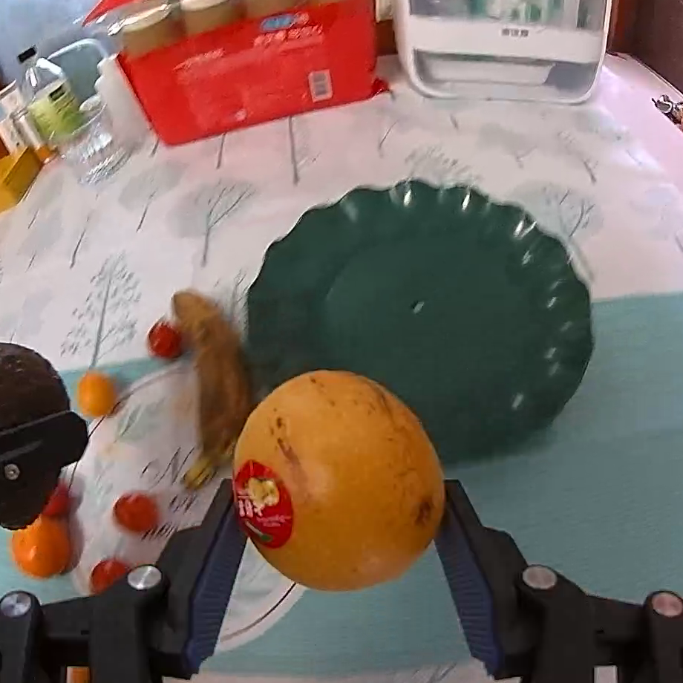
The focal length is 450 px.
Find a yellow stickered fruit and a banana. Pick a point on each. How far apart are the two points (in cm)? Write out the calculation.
Yellow stickered fruit: at (338, 480), depth ~ 8.9 cm
Banana: at (216, 380), depth ~ 28.1 cm
Gap across the image ~ 8.0 cm
Depth gap = 28.1 - 8.9 = 19.2 cm
Distance = sqrt(gap across the image**2 + depth gap**2) = sqrt(8.0**2 + 19.2**2) = 20.8 cm
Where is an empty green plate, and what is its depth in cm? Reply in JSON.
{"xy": [420, 335], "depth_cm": 30.5}
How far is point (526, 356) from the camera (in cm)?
27.8
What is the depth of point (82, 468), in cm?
29.6
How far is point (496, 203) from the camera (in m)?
0.337
